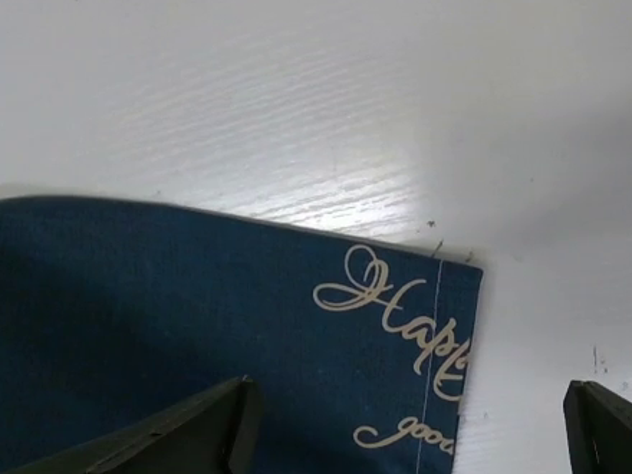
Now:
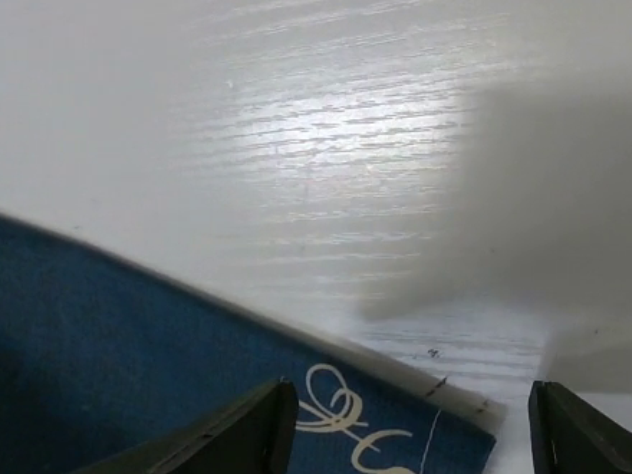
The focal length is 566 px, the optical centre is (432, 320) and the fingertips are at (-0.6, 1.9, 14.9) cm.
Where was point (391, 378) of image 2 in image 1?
[406, 247]
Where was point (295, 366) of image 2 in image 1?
[336, 253]
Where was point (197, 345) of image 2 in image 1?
[259, 258]
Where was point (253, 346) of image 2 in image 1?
[304, 246]
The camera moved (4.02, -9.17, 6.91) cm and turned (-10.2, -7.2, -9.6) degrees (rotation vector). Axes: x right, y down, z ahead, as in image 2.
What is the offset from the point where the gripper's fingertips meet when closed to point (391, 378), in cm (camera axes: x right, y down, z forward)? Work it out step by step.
Same point in image 1: (406, 247)
Lens distortion: small
Without the rotation = (406, 247) rotated by (10.2, 7.2, 9.6) degrees = (499, 143)
Shift in y = 143 - 378 = -235 px
Pixels from centre = 143 - 320 = -177 px
Depth = (focal length * move down - pixels from centre * move ahead) / shift = (566 * (-9.17) - (-177) * 6.91) / (-235) = (-5190.22 - (-1223.07)) / (-235) = -3967.15 / (-235) = 16.9 cm
Right of the camera = (x - centre x) * depth / focal length = (391 - 432) * 16.9 / 566 = -1.2 cm
Down from the camera = (y - centre y) * depth / focal length = (378 - 320) * 16.9 / 566 = 1.7 cm
Offset = (right, down, depth) - fingertips = (-1.2, 1.7, 16.9) - (-0.6, 1.9, 14.9) = (-0.6, -0.2, 2.0) cm
Would the fingertips close on that exact spot? maybe
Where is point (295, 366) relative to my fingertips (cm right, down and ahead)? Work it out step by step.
Same point in image 1: (336, 253)
Lens distortion: small
Without the rotation = (336, 253) rotated by (10.2, 7.2, 9.6) degrees = (427, 140)
Shift in y = 140 - 366 = -226 px
Pixels from centre = 140 - 320 = -180 px
Depth = (focal length * move down - pixels from centre * move ahead) / shift = (566 * (-9.17) - (-180) * 6.91) / (-226) = (-5190.22 - (-1243.8)) / (-226) = -3946.42 / (-226) = 17.5 cm
Right of the camera = (x - centre x) * depth / focal length = (295 - 432) * 17.5 / 566 = -4.2 cm
Down from the camera = (y - centre y) * depth / focal length = (366 - 320) * 17.5 / 566 = 1.4 cm
Offset = (right, down, depth) - fingertips = (-4.2, 1.4, 17.5) - (-0.6, 1.9, 14.9) = (-3.6, -0.5, 2.6) cm
Would the fingertips close on that exact spot? no
